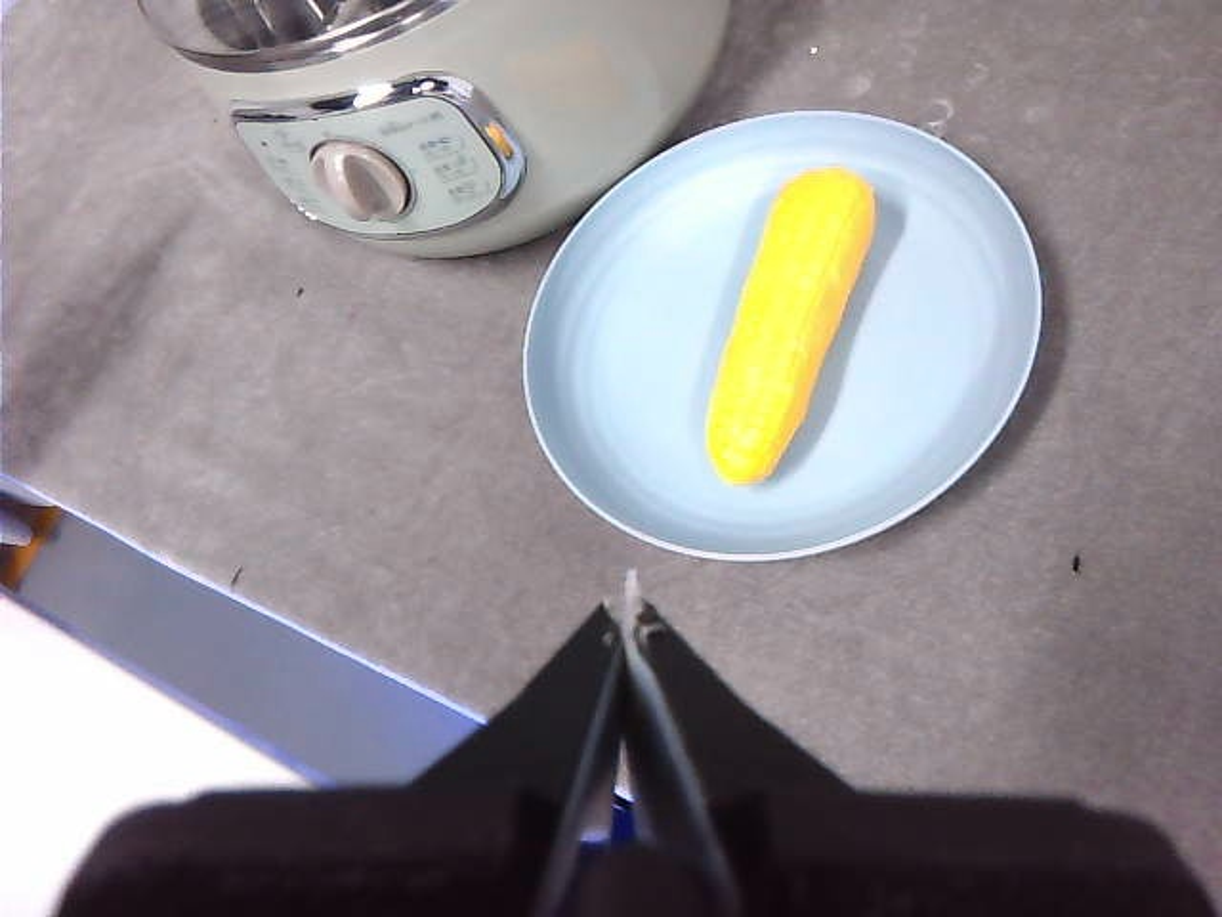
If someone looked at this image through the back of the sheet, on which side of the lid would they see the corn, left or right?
Left.

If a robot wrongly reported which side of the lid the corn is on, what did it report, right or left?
Left.

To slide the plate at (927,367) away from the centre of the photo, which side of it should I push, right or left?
Left.

